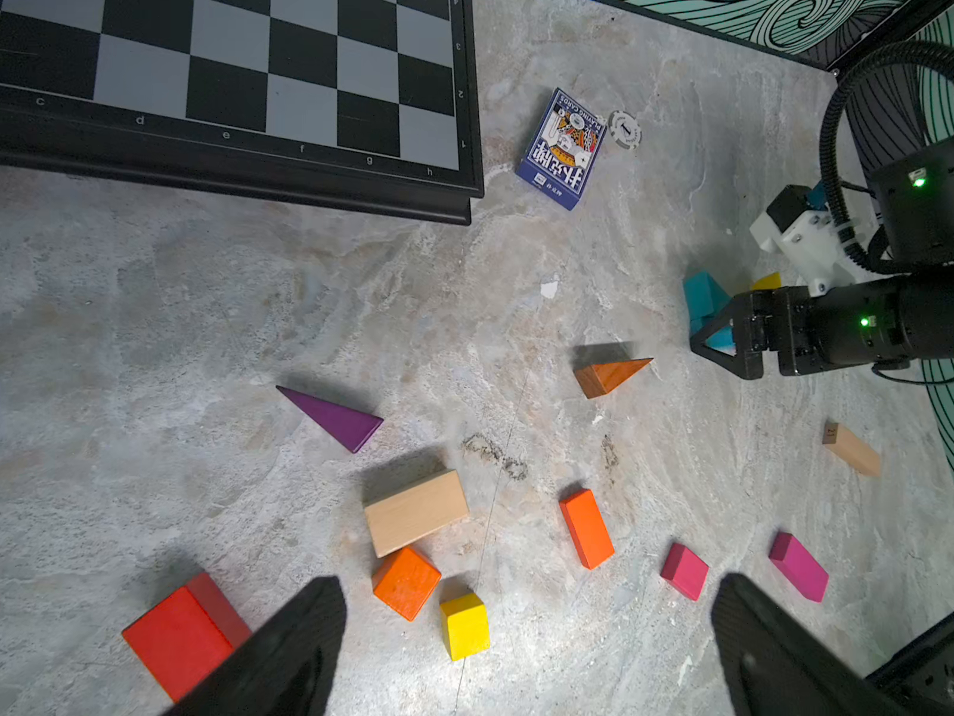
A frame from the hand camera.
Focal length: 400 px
<question>Looking at the front of a transparency of this image, is the magenta cuboid @ (797,566) on the left or right of the red cuboid @ (183,638)?</question>
<answer>Right.</answer>
<question>To measure how far the pink block @ (685,570) is from the gripper, holding the tape's zero end at the gripper, which way would the tape run as seen from the camera, left or right?</question>
<answer>Right.</answer>
<question>If the robot grabbed the orange cube @ (406,583) when it meant to grab the orange cuboid @ (585,526), did it err to the left or right?</question>
<answer>Left.</answer>
<question>If I pad the canvas so the magenta cuboid @ (797,566) ends up centred, which side needs no padding, left or right?</question>
<answer>Left.</answer>
<question>Would sliding the brown wedge @ (611,376) a little leftward in the image bring it nearer to the red cuboid @ (183,638)?</question>
<answer>Yes.</answer>
<question>If the image is revealed gradually from the bottom up, which of the purple wedge @ (335,418) or the orange cube @ (406,583) appears last?</question>
<answer>The purple wedge.</answer>
